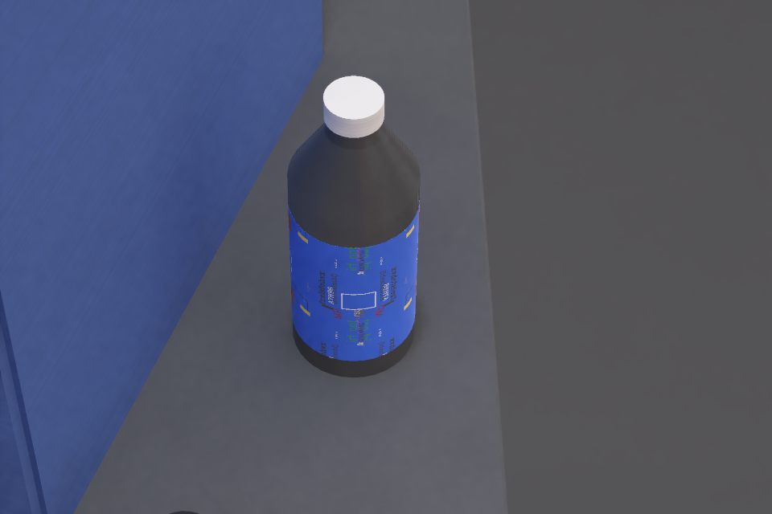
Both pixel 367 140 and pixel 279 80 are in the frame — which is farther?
pixel 279 80

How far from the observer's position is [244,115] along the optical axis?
1.131 meters

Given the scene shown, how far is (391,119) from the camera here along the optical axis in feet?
4.010

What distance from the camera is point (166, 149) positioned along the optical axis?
102.1 cm

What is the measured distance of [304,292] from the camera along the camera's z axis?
1.056 metres

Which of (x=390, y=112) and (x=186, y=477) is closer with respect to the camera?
(x=186, y=477)

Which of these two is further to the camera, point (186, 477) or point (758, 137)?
point (758, 137)

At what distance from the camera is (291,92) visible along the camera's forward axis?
121.0cm

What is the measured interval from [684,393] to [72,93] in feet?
4.300

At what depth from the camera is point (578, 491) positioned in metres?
2.011

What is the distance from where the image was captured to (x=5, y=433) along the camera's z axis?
0.936m

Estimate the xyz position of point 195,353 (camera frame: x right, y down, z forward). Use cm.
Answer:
(-10.6, 5.4, 110.2)

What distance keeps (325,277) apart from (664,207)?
1.280 metres

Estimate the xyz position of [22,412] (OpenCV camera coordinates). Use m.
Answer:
(-0.170, 0.073, 0.932)

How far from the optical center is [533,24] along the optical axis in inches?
96.75

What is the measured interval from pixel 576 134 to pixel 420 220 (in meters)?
1.191

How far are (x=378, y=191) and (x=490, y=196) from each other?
1.283 m
